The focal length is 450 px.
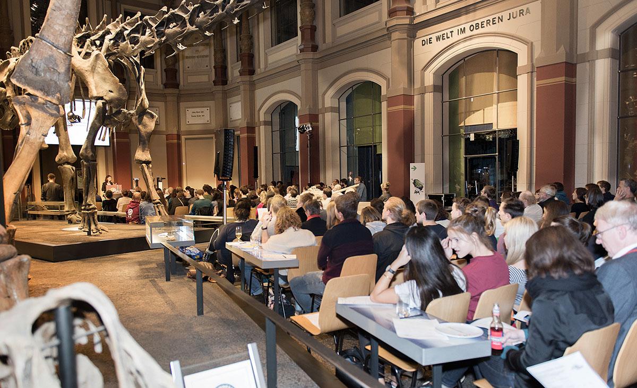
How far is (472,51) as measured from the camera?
12523 mm

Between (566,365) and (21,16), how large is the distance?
72.0 ft

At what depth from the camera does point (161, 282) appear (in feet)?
21.0

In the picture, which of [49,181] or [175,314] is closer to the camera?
[175,314]

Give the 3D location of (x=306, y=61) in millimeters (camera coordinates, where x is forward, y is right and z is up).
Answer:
(17078, -472, 5032)

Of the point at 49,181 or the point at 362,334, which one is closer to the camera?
the point at 362,334

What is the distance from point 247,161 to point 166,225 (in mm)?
14426

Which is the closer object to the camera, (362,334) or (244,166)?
(362,334)

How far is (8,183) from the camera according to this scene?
3643 millimetres

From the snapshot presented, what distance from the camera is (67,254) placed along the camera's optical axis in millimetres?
7664

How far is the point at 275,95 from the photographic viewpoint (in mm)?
19438

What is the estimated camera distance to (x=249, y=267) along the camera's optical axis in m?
6.04

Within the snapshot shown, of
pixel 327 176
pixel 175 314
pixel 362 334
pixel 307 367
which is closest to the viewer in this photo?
pixel 307 367

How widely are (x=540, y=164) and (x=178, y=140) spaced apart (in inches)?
687

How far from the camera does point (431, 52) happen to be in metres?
13.1

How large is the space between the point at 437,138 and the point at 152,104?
14859mm

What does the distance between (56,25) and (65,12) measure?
0.40 feet

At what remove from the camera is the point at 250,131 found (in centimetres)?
2083

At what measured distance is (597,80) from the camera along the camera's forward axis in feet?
32.9

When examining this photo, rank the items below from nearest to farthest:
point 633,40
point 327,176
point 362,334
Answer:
1. point 362,334
2. point 633,40
3. point 327,176

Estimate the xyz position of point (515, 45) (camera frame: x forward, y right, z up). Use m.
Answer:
(11.24, 4.90, 3.70)

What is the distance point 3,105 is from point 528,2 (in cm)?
1165

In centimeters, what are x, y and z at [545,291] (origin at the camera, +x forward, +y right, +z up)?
(224, 113, -49)
